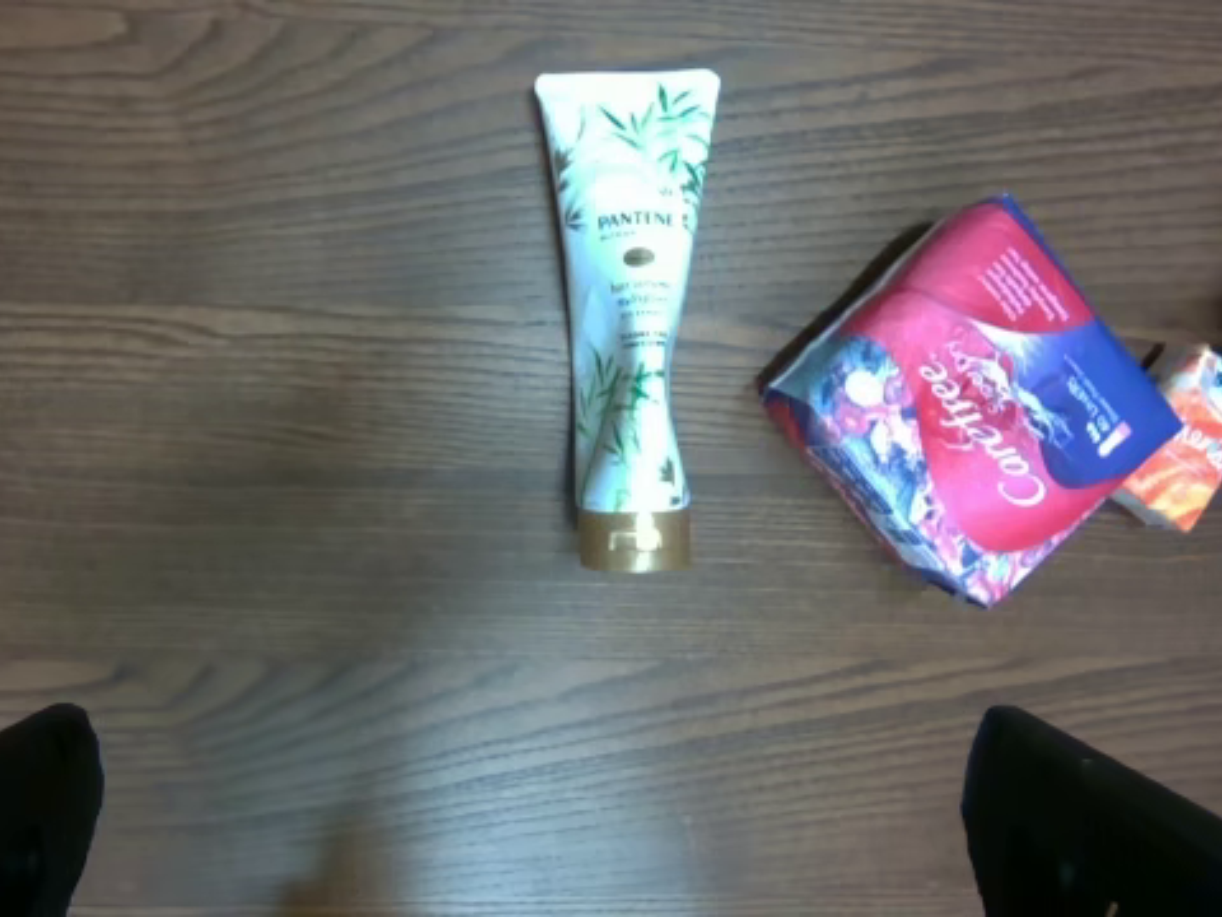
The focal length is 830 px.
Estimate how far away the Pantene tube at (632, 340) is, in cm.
34.9
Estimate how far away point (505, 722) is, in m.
0.394
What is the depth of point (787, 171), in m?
0.376
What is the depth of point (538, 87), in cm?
35.1
